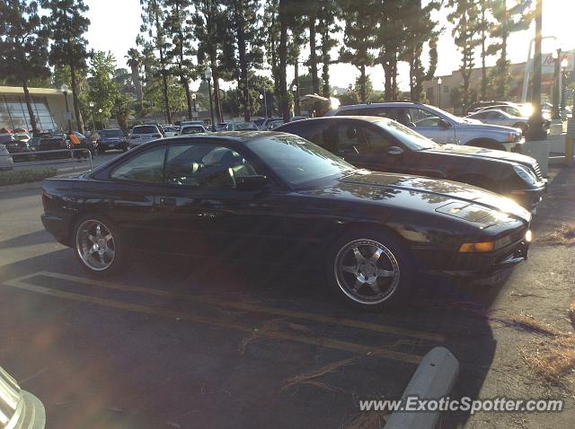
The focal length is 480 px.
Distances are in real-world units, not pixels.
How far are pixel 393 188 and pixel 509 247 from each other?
3.60 ft

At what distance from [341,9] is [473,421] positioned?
27427 mm

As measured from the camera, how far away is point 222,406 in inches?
114

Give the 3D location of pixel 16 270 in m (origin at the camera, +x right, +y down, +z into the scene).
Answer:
(-3.24, 0.67, 5.80)

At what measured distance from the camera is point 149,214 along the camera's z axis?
197 inches

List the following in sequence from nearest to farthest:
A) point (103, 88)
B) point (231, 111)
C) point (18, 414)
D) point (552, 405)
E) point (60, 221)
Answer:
point (18, 414), point (552, 405), point (60, 221), point (103, 88), point (231, 111)

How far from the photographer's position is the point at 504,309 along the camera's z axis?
159 inches

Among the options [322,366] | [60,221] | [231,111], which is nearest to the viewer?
[322,366]

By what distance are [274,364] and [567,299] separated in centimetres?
267

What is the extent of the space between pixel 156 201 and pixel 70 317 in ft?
4.47

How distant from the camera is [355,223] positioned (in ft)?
13.1

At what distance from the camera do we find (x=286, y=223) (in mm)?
4281

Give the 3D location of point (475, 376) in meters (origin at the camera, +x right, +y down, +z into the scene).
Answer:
(1.19, 1.03, 3.06)

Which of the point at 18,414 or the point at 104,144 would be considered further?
the point at 104,144

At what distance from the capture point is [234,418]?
2760 millimetres

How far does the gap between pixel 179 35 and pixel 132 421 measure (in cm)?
4504

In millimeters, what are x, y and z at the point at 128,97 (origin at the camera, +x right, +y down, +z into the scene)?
(-22793, -16853, 69688)

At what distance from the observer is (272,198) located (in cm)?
436

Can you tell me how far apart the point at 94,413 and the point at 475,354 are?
2485 millimetres

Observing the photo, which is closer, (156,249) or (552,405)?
(552,405)

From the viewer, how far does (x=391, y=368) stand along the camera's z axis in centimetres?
322

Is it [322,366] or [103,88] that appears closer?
[322,366]

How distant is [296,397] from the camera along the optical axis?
2.94 m
